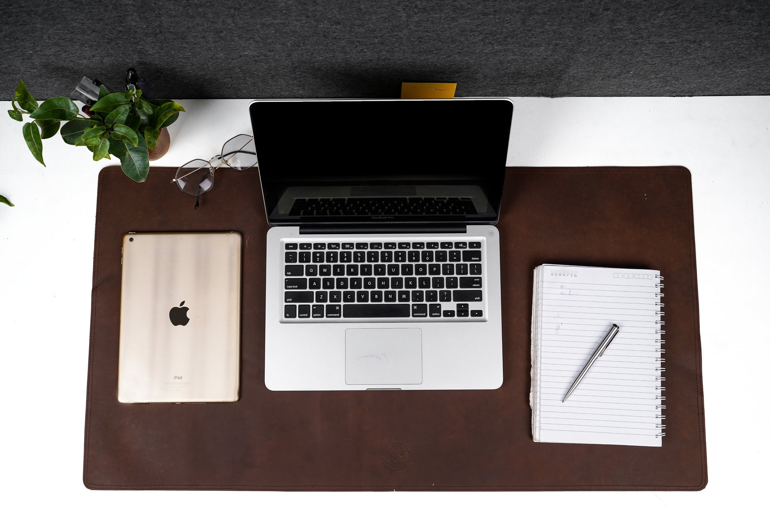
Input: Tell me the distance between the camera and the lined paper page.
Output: Roughly 78.8 cm.
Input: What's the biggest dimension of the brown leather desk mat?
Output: Best guess, 84.2 cm.
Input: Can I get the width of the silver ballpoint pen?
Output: The silver ballpoint pen: about 0.8 cm.
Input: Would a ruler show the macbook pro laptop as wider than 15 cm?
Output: yes
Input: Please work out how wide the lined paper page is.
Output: About 17.3 cm across.
